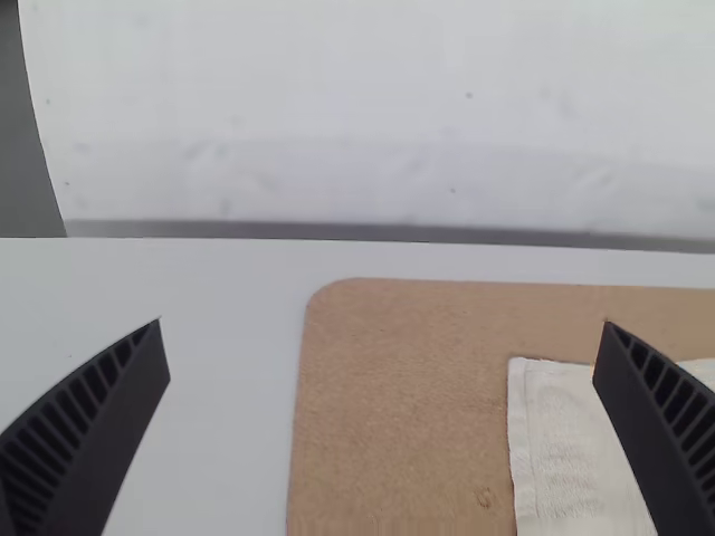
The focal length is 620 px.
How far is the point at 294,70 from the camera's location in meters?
0.674

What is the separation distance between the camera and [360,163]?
0.783 metres

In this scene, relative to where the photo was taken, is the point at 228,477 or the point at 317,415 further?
the point at 317,415

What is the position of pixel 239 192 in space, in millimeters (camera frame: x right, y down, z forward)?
(-197, -117, 811)

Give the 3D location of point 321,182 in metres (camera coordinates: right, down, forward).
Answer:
(-0.084, -0.127, 0.804)

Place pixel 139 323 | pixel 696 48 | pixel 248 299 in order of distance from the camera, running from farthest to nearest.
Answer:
pixel 696 48
pixel 248 299
pixel 139 323

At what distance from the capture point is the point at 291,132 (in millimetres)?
742

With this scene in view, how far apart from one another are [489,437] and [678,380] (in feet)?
0.976

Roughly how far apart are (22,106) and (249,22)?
0.394m

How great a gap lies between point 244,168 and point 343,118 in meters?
0.152

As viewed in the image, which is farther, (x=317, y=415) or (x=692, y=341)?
(x=692, y=341)

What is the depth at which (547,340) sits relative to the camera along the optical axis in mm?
449

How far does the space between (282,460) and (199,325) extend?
0.130 meters

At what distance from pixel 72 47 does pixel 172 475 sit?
545mm

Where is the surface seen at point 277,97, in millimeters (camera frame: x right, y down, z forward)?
(-129, -217, 702)

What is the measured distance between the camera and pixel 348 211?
2.766 feet

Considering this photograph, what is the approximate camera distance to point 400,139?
2.477 feet

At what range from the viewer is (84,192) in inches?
31.35

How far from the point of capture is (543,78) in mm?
684

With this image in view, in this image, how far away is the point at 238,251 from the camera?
50.0 cm

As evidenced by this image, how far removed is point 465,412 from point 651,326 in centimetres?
18.5

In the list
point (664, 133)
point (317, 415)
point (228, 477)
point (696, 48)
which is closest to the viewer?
point (228, 477)

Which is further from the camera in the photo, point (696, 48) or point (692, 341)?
point (696, 48)
